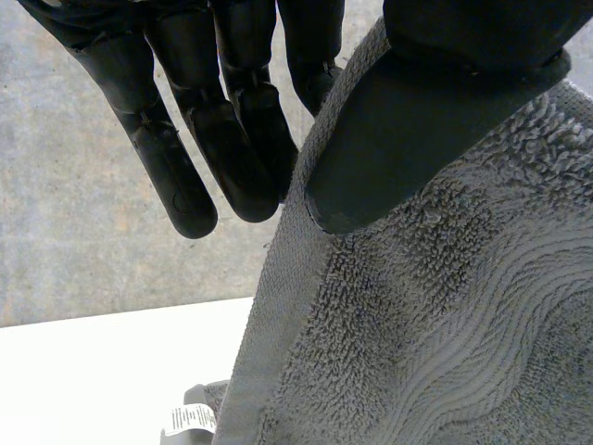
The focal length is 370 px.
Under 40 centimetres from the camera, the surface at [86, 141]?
No
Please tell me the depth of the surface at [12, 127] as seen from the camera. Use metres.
It's 0.51 metres away.
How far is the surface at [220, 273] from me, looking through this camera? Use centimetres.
About 63 centimetres from the camera.
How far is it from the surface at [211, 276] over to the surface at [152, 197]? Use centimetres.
It's about 17 centimetres.
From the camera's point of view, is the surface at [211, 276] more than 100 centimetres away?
No
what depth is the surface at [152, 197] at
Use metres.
Somewhere near 0.58 metres.
